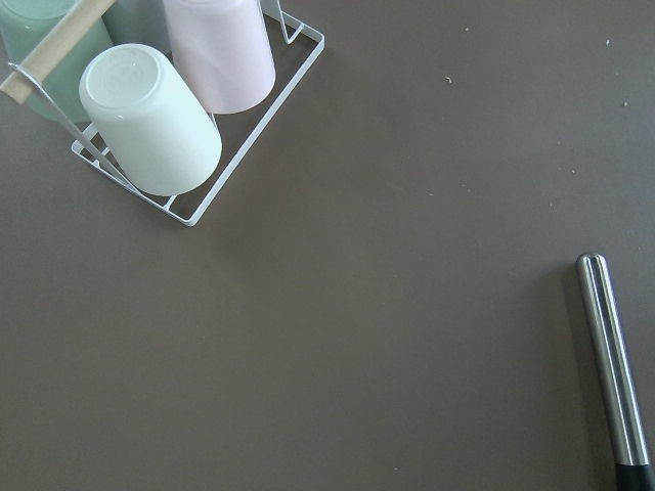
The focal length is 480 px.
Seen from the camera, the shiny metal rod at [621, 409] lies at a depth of 38 centimeters.
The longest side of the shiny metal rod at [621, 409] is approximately 17 centimeters.
